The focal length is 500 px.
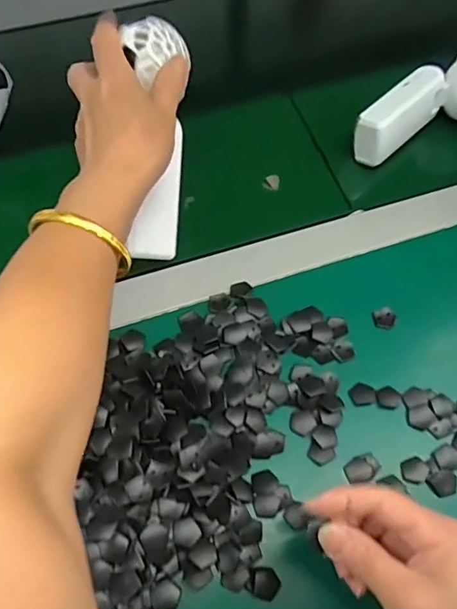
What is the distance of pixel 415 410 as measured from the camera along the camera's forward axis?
0.371 m

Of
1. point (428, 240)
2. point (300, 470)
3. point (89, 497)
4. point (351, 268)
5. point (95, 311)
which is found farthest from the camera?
point (351, 268)

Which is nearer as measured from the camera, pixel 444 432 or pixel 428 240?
pixel 444 432

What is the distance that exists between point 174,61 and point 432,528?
34.0 centimetres

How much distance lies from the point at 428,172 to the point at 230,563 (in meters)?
0.460

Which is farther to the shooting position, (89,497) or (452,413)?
(452,413)

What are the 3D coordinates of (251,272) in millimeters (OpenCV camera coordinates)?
(27, -35, 614)

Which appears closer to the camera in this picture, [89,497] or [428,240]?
[89,497]

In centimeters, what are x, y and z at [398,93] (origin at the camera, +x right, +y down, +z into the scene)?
(15.4, -18.8, 48.6)

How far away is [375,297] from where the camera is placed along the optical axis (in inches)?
21.20

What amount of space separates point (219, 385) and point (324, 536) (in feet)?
0.447

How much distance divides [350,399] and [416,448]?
0.190 feet

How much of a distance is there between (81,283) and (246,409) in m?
0.158

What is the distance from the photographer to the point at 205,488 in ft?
1.056

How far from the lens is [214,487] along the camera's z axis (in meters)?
0.326

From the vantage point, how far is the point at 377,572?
0.256 m

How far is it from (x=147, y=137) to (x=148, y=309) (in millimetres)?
336

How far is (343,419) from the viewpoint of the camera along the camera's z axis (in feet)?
1.201

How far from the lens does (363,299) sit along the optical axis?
54.8cm

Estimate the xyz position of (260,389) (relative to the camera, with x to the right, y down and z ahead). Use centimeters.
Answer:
(2.4, 6.4, 36.7)

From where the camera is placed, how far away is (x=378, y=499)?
0.267m

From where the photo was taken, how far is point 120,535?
30.2 cm

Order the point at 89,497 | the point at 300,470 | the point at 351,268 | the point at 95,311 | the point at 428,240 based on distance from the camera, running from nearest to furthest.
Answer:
the point at 95,311, the point at 89,497, the point at 300,470, the point at 428,240, the point at 351,268
